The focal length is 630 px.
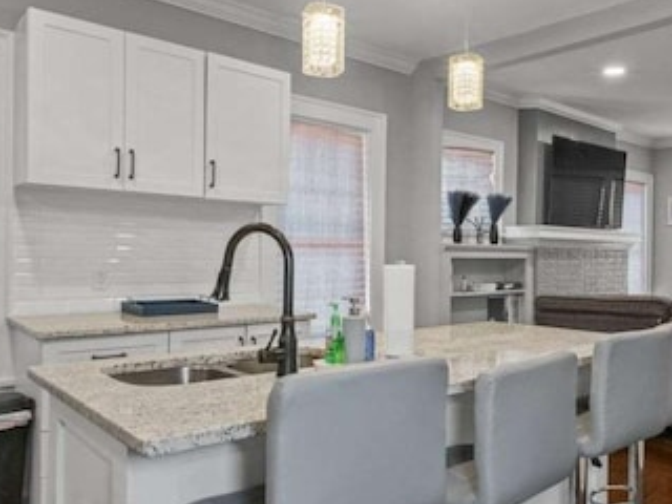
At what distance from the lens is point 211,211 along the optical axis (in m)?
4.03

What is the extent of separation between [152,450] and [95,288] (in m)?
2.53

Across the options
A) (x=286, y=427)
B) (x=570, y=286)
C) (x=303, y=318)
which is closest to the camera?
(x=286, y=427)

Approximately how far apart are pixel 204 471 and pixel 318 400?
0.48 m

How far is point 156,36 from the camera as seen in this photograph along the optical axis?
150 inches

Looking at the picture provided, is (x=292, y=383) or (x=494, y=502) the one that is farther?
(x=494, y=502)

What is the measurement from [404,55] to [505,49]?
82 centimetres

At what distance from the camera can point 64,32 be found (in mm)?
3153

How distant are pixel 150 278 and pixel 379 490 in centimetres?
272

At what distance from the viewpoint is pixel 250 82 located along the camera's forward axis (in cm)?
383

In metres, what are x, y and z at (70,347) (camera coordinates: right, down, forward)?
(-1.19, 0.43, 2.91)

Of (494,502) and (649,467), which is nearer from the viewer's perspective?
(494,502)

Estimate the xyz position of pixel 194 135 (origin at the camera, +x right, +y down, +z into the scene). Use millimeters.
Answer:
(-798, -667, 3608)

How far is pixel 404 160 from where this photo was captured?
16.7ft

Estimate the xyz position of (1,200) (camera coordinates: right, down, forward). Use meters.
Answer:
(-1.68, -0.26, 3.27)

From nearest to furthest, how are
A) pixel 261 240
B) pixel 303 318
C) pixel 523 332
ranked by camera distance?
pixel 523 332, pixel 303 318, pixel 261 240

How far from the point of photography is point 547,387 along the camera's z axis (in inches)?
67.4

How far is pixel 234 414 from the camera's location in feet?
4.73

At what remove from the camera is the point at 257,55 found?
168 inches

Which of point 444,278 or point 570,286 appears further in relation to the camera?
point 570,286

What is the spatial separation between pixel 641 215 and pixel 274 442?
838 cm

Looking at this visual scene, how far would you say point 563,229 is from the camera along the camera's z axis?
6.07 meters

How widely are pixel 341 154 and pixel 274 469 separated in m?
3.72
